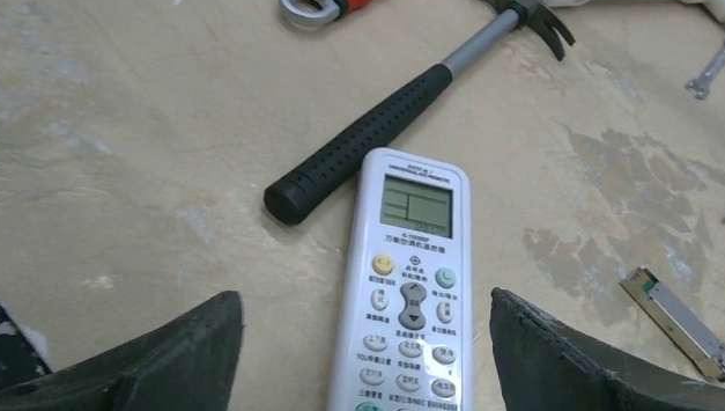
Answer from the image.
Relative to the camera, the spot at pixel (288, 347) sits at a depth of 18.5 centimeters.
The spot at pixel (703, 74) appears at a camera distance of 36.3 centimeters.
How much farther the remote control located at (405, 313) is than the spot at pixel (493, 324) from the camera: 3.4 centimeters.
